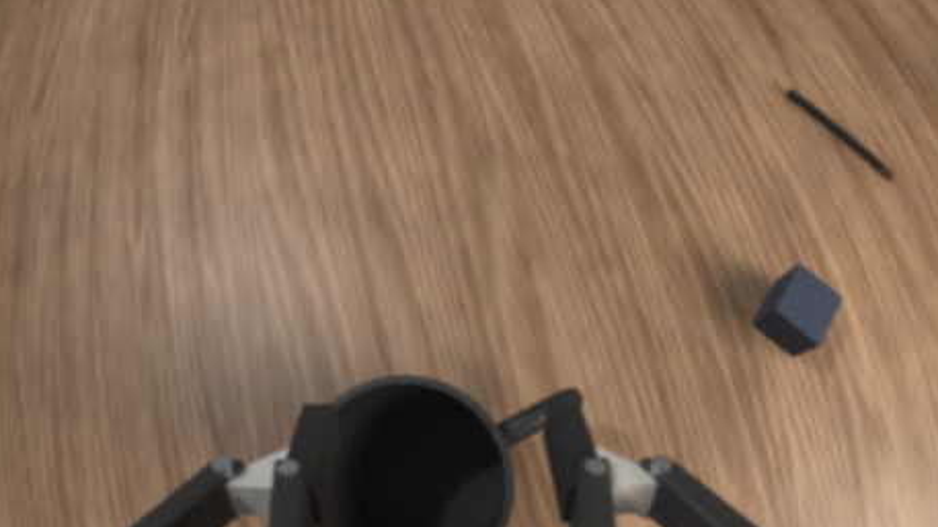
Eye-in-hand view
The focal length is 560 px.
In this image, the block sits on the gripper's right.
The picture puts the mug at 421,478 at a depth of 25.8 cm.
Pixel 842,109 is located 34.9 cm from the end effector's fingertips.
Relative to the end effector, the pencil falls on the right.
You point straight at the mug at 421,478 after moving 0.9 cm to the left and 10.6 cm down.
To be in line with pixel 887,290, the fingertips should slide 26.5 cm to the right.
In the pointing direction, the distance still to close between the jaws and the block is 9.7 cm.
